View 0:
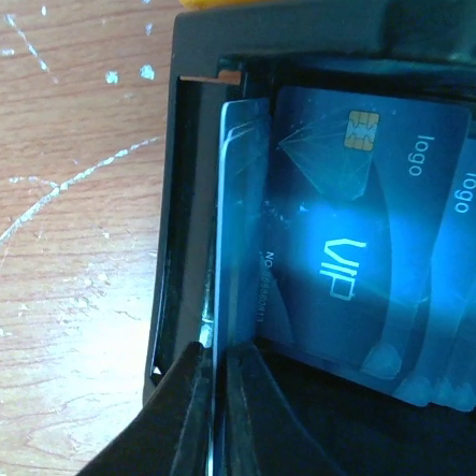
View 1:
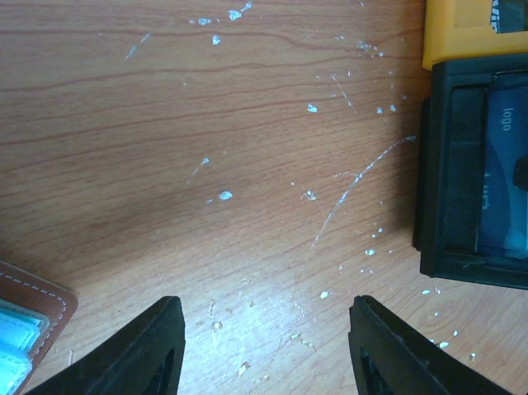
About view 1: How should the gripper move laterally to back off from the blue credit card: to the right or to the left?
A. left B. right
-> A.
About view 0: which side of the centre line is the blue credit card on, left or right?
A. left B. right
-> B.
